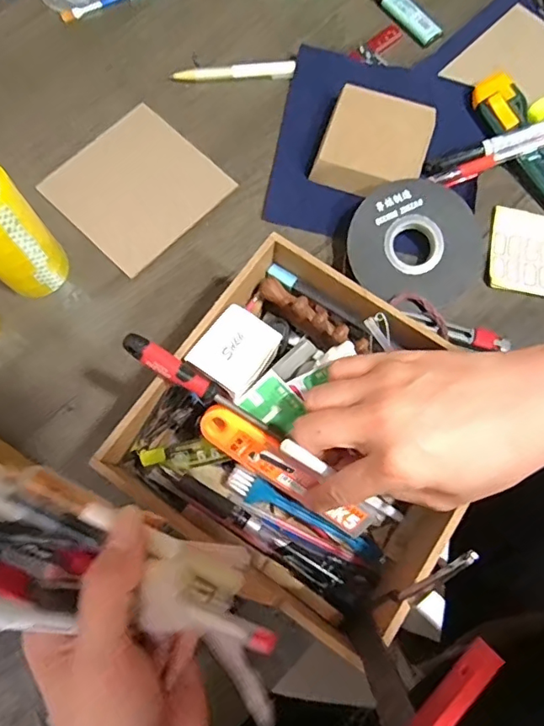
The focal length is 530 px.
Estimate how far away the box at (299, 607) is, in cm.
33.3
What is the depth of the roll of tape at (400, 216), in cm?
43.1
